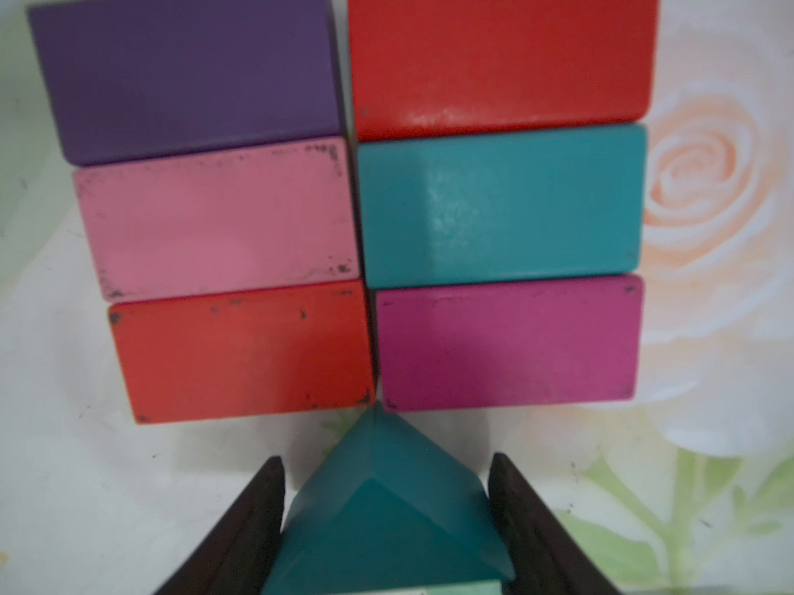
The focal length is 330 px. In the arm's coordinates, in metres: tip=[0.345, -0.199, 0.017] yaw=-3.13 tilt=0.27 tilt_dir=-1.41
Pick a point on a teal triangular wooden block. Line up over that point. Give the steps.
Teal triangular wooden block: at (387, 515)
Spot straight below the gripper: (389, 476)
Error right in the image ≈ 0.001 m
Error up in the image ≈ 0.010 m, ignoring height (the point only appears below the landing spot because of the viewpoint)
Image right, in the arm's axes = (cos(yaw), sin(yaw)) = (cos(-3.13), sin(-3.13)) = (-1.000, -0.012)
Image up, in the arm's axes = (-sin(yaw), cos(yaw)) = (0.012, -1.000)
Move = error right * image right + error up * image up = 0.001 * (-1.000, -0.012) + 0.010 * (0.012, -1.000) = (-0.001, -0.010) m
New position = tip + move = (0.345, -0.199) + (-0.001, -0.010) = (0.344, -0.209) m
Distance to move = sqrt((-0.001)^2 + (-0.010)^2) = 0.010 m
Lined up before the move (within 0.02 m)? 0.010 < 0.02, so yes
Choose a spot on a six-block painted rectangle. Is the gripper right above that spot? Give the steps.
Six-block painted rectangle: at (216, 221)
Spot straight below the gripper: (389, 476)
Error right in the image ≈ -0.039 m
Error up in the image ≈ 0.066 m
Image right, in the arm's axes = (cos(yaw), sin(yaw)) = (cos(-3.13), sin(-3.13)) = (-1.000, -0.012)
Image up, in the arm's axes = (-sin(yaw), cos(yaw)) = (0.012, -1.000)
Move = error right * image right + error up * image up = -0.039 * (-1.000, -0.012) + 0.066 * (0.012, -1.000) = (0.040, -0.066) m
New position = tip + move = (0.345, -0.199) + (0.040, -0.066) = (0.385, -0.265) m
Distance to move = sqrt(0.040^2 + (-0.066)^2) = 0.077 m
Lined up (within 0.02 m)? 0.077 >= 0.02, so no
